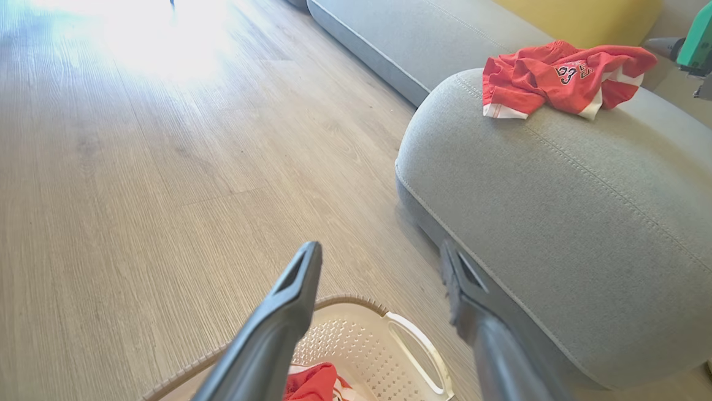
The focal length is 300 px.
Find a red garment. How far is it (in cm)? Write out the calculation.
Location: (584, 78)
Endpoints: (483, 79), (641, 80)
Size in the image = sqrt((641 - 483)^2 + (80 - 79)^2) = 158 px
Physical size ≈ 24.3 cm
Depth = focal length * physical size / size in the image = 300 * 24.3 / 158 = 46.1 cm
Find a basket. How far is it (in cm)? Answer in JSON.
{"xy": [363, 338], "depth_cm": 39.5}
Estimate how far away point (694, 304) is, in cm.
33.3
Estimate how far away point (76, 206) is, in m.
0.491
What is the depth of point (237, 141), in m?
0.717
